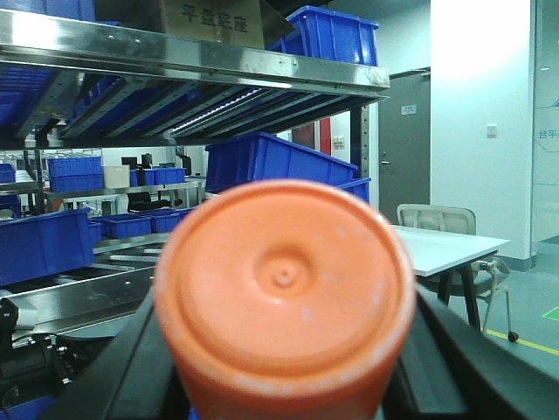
Question: Distance of the orange capacitor located at 284,280 from the lens?
A) 1 centimetre B) 2 centimetres C) 4 centimetres D) 8 centimetres
Answer: D)

Question: I want to know how far the spot at 198,269 is from the camera.
A) 8 centimetres B) 16 centimetres
Answer: A)

Question: What's the depth to the spot at 504,374?
A) 15 centimetres B) 7 centimetres C) 3 centimetres D) 2 centimetres
Answer: B)

Question: Between the spot at 96,318 and the orange capacitor located at 284,280, how far is it?
A) 106 centimetres B) 214 centimetres C) 432 centimetres D) 875 centimetres
Answer: A)

